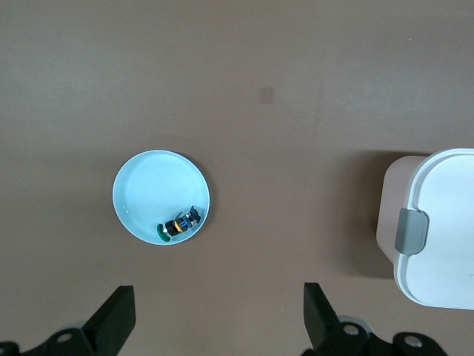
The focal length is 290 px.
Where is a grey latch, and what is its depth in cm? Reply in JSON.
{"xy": [412, 230], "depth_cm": 39.1}
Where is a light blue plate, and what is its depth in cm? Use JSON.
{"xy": [158, 183], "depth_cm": 55.2}
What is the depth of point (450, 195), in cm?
38.1
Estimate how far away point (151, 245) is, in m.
0.58
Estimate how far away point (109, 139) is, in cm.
54.2
